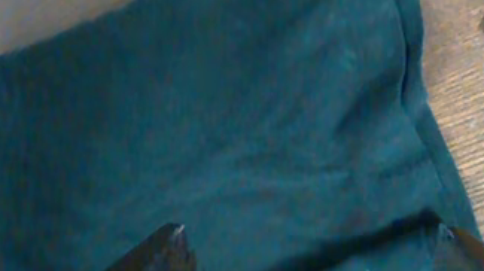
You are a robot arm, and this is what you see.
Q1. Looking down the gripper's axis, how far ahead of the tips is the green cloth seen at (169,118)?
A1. Roughly 16.5 cm ahead of the tips.

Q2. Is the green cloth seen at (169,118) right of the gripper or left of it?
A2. Pretty sure it's left.

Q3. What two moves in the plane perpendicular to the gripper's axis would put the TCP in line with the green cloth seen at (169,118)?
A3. Move 8.2 cm to the left and 6.5 cm down.

